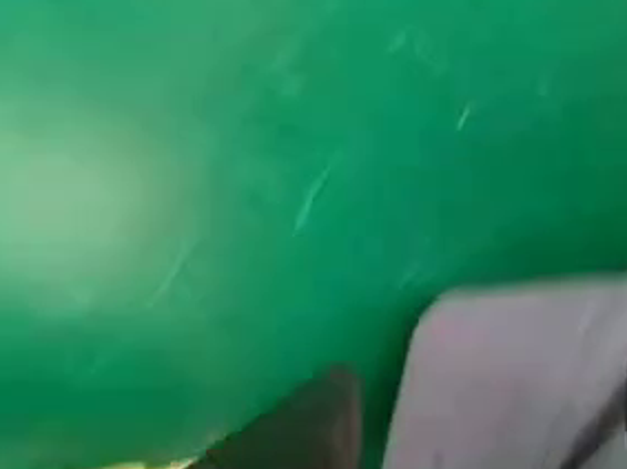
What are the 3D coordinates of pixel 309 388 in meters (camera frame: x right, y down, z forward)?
(0.000, 0.020, 0.092)

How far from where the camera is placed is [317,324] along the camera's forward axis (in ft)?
0.52

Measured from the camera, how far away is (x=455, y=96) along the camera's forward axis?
0.462 feet

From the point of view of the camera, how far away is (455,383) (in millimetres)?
159

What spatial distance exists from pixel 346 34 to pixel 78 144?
4.8 cm

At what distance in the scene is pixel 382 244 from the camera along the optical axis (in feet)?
0.50

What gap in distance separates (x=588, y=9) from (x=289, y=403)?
10.2 centimetres

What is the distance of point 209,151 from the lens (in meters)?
0.13

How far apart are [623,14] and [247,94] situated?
78 mm

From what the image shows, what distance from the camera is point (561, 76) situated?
0.15 meters

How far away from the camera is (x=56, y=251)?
5.23 inches

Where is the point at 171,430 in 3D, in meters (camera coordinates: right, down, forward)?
(-0.030, 0.043, 0.161)

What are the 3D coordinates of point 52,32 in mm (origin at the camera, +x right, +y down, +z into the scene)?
(-38, -30, 116)

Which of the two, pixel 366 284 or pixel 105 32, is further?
pixel 366 284

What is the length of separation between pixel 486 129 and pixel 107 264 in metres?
0.08

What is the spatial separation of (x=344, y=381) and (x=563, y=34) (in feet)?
0.29

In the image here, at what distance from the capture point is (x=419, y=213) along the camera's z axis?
0.15m

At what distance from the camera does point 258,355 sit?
158 millimetres

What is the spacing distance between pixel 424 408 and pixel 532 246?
0.152 ft
